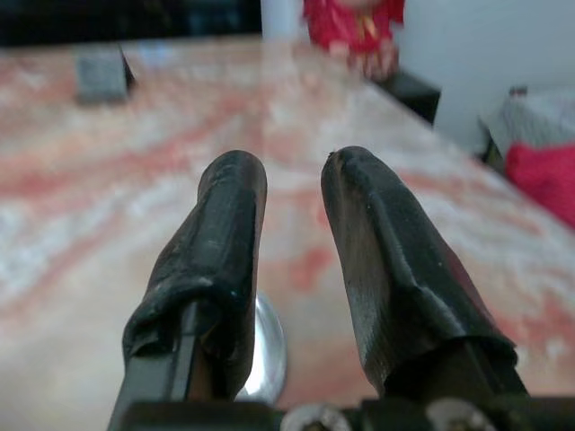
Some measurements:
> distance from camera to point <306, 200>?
About 22.2 cm from the camera.
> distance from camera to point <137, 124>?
About 31.7 cm from the camera.
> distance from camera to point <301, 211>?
About 21.4 cm from the camera.
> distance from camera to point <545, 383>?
About 13.8 cm from the camera.
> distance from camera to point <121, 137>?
About 29.6 cm from the camera.
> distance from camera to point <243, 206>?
About 6.6 cm from the camera.
